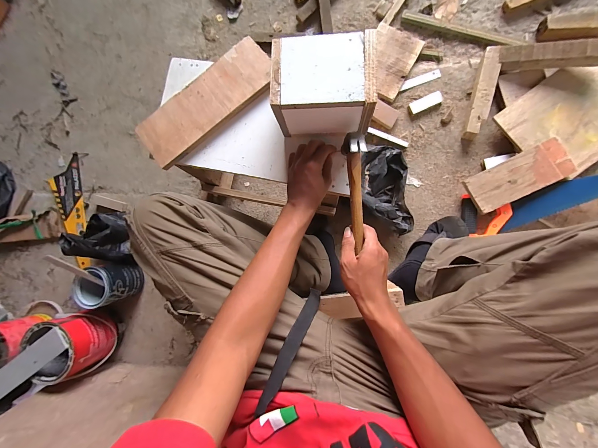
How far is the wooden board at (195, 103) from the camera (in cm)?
49.7
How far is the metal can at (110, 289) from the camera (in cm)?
71.2
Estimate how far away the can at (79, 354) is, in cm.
68.0
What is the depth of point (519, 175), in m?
0.626
